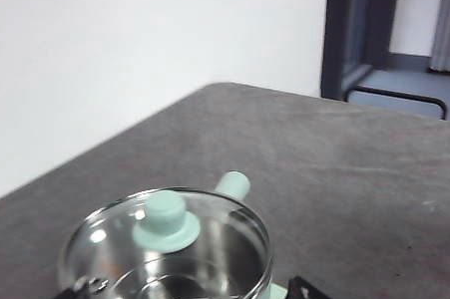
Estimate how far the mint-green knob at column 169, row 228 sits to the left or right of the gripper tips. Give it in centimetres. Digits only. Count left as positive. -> 1.5
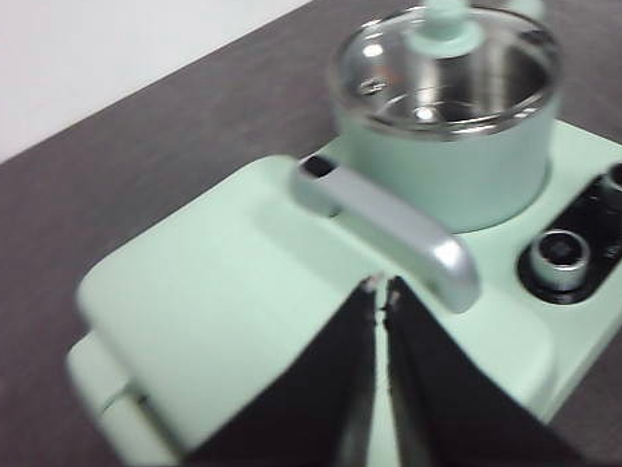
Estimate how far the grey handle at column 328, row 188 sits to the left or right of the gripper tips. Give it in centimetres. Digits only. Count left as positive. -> 3.4
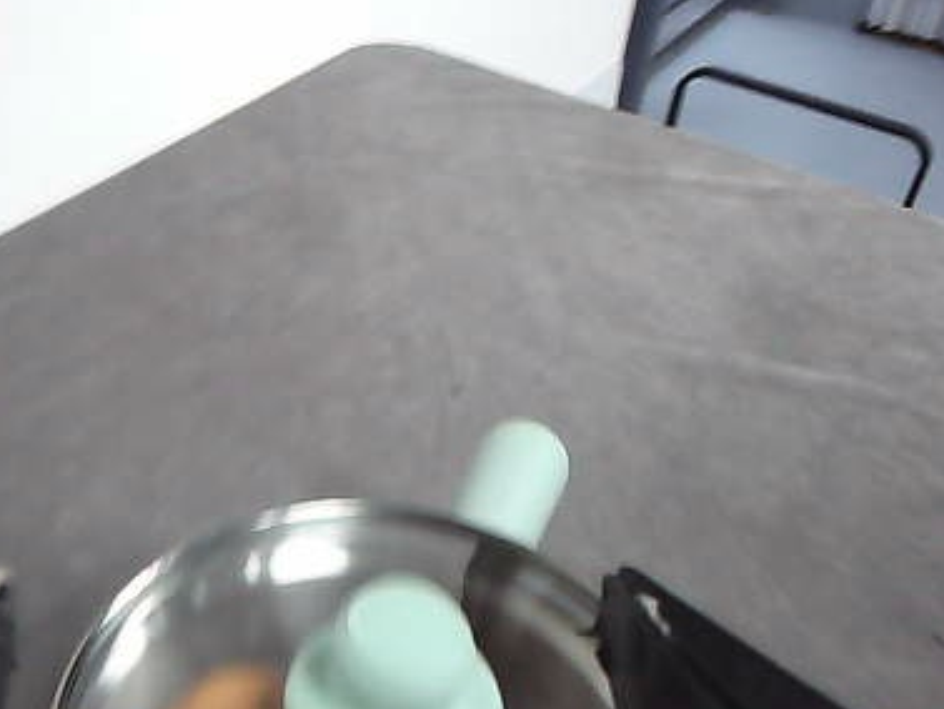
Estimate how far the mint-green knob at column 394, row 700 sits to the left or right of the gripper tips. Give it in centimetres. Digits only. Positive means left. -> -1.7
